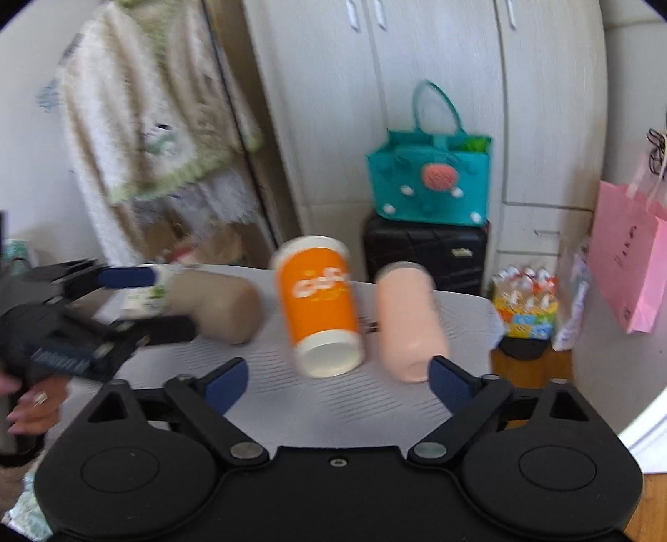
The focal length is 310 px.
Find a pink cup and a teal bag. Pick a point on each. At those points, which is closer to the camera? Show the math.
Pink cup: at (408, 322), depth ≈ 25.6 cm
Teal bag: at (425, 177), depth ≈ 65.1 cm
Depths: 25.6 < 65.1
Closer: pink cup
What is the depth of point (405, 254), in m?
0.810
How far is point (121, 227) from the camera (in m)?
0.846
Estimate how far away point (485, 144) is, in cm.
64.8
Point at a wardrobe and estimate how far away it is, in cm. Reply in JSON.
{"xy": [522, 68], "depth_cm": 55.2}
